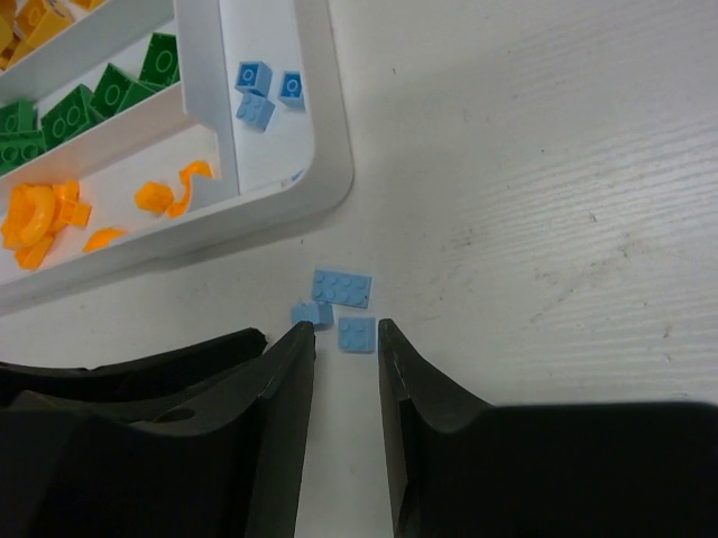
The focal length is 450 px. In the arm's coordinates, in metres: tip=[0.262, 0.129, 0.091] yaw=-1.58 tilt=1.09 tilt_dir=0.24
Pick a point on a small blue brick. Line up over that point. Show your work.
Small blue brick: at (357, 331)
Where the gripper would land: (413, 333)
Error right in the picture ~ -0.025 m
Error up in the picture ~ 0.001 m
Picture right, in the arm's axes = (cos(yaw), sin(yaw)) = (cos(-1.58), sin(-1.58)) = (-0.009, -1.000)
Picture up, in the arm's axes = (-sin(yaw), cos(yaw)) = (1.000, -0.009)
Move = error right * picture right + error up * picture up = -0.025 * (-0.009, -1.000) + 0.001 * (1.000, -0.009) = (0.001, 0.025) m
New position = tip + move = (0.262, 0.129) + (0.001, 0.025) = (0.263, 0.154) m
Length of the move = sqrt(0.001**2 + 0.025**2) = 0.025 m
Lined up before the move (within 0.02 m)? 0.025 >= 0.02, so no
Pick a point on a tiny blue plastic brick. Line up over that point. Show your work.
Tiny blue plastic brick: at (290, 94)
Where the gripper would land: (413, 333)
Error right in the picture ~ -0.062 m
Error up in the picture ~ 0.129 m
Picture right, in the arm's axes = (cos(yaw), sin(yaw)) = (cos(-1.58), sin(-1.58)) = (-0.009, -1.000)
Picture up, in the arm's axes = (-sin(yaw), cos(yaw)) = (1.000, -0.009)
Move = error right * picture right + error up * picture up = -0.062 * (-0.009, -1.000) + 0.129 * (1.000, -0.009) = (0.130, 0.061) m
New position = tip + move = (0.262, 0.129) + (0.130, 0.061) = (0.392, 0.190) m
Length of the move = sqrt(0.130**2 + 0.061**2) = 0.144 m
Lined up before the move (within 0.02 m)? 0.144 >= 0.02, so no
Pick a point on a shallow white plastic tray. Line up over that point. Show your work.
Shallow white plastic tray: at (270, 189)
Where the gripper would land: (413, 333)
Error right in the picture ~ -0.049 m
Error up in the picture ~ 0.063 m
Picture right, in the arm's axes = (cos(yaw), sin(yaw)) = (cos(-1.58), sin(-1.58)) = (-0.009, -1.000)
Picture up, in the arm's axes = (-sin(yaw), cos(yaw)) = (1.000, -0.009)
Move = error right * picture right + error up * picture up = -0.049 * (-0.009, -1.000) + 0.063 * (1.000, -0.009) = (0.063, 0.048) m
New position = tip + move = (0.262, 0.129) + (0.063, 0.048) = (0.325, 0.177) m
Length of the move = sqrt(0.063**2 + 0.048**2) = 0.079 m
Lined up before the move (within 0.02 m)? 0.079 >= 0.02, so no
